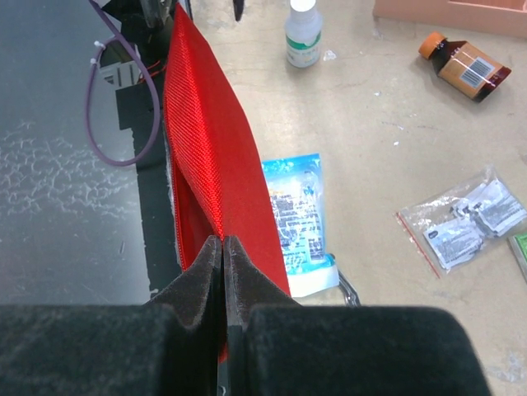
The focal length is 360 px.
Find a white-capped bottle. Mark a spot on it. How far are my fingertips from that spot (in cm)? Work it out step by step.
Where the fingertips would meet: pixel (222, 240), depth ≈ 15.0 cm
White-capped bottle: pixel (303, 24), depth ≈ 41.8 cm
Forward = object depth - fingertip depth = 41.8 - 15.0 = 26.8 cm
Right of the fingertips ≈ 9.2 cm
Down from the fingertips ≈ -22.6 cm
Total distance = sqrt(forward^2 + right^2 + down^2) = sqrt(26.8^2 + 9.2^2 + (-22.6)^2) = 36.2 cm
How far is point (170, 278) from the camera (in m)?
0.465
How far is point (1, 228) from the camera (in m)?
0.529
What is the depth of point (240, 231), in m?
0.163
